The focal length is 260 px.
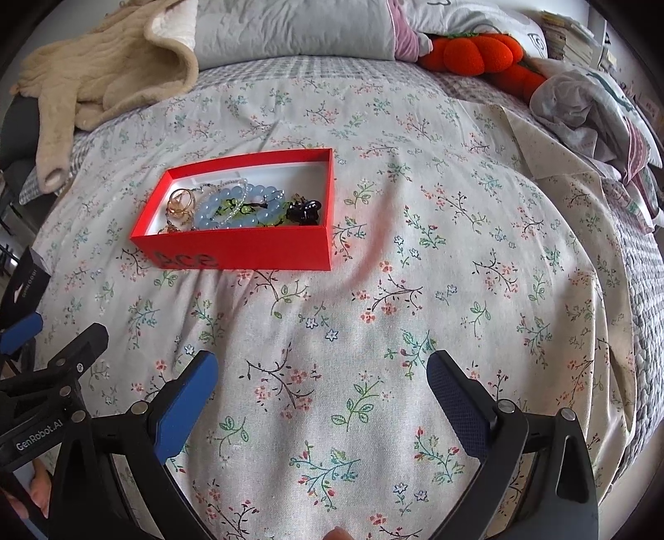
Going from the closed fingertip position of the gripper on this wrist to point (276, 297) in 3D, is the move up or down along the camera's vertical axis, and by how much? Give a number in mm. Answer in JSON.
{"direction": "up", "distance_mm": 24}

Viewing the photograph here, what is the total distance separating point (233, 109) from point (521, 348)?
531 millimetres

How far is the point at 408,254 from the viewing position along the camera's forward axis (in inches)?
8.53

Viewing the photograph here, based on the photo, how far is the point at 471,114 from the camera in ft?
1.11

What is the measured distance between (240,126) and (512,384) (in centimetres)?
50.6

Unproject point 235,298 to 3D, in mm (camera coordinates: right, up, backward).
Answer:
(-74, -14, -203)

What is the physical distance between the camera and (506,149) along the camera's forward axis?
0.32m

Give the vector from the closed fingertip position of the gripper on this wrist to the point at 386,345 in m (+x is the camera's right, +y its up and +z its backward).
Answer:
(0.045, -0.012, -0.053)

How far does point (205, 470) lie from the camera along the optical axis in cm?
12.9

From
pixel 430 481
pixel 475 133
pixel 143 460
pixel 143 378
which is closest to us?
pixel 143 460

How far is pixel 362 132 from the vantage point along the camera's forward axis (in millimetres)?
342

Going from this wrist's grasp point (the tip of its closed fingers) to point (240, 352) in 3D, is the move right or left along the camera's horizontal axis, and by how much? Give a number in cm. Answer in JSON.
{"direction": "left", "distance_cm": 6.4}

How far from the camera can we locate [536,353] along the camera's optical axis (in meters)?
0.16

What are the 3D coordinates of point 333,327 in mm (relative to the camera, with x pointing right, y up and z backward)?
(7, -35, -189)

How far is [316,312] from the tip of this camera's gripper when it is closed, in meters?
0.07

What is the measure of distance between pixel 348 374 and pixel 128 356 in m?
0.20

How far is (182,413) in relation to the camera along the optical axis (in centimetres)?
7.0

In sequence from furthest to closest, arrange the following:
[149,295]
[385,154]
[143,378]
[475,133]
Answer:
[475,133], [385,154], [149,295], [143,378]

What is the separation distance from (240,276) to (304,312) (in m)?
0.07

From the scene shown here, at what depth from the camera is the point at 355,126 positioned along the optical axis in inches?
14.07

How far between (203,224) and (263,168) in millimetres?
76

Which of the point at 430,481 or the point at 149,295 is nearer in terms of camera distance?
the point at 430,481

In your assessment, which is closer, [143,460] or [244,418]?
[143,460]

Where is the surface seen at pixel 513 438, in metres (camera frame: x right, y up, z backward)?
(0.053, -0.044, -0.047)

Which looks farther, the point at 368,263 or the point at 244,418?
the point at 368,263

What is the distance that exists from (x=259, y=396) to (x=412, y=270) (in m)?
0.16

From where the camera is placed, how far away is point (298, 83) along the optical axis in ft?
1.17
